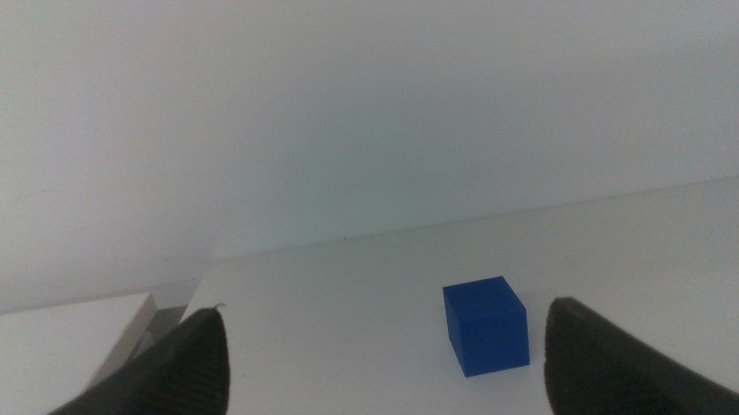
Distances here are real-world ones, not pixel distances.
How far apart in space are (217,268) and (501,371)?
0.38 meters

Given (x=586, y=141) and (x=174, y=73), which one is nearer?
(x=174, y=73)

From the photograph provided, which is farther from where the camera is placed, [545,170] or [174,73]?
[545,170]

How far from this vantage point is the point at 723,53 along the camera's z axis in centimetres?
58.3

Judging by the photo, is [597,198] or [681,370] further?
[597,198]

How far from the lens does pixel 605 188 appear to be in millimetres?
641

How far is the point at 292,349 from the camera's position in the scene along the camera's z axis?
46.3cm

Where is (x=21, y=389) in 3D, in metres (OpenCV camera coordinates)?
(-0.306, 0.160, 0.460)

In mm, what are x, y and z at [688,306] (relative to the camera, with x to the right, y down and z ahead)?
(261, 81, 430)

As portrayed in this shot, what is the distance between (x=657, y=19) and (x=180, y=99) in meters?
0.53

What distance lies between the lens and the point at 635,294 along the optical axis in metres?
0.46

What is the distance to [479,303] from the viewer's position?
1.271 ft

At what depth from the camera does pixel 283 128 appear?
1.964 feet

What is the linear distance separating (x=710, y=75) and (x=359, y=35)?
39.8 cm

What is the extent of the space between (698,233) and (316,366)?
1.323 ft

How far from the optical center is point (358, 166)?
61.9 cm

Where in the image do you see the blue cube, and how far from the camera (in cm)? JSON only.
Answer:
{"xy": [487, 326], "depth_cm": 37.5}

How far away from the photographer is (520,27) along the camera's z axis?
1.856ft
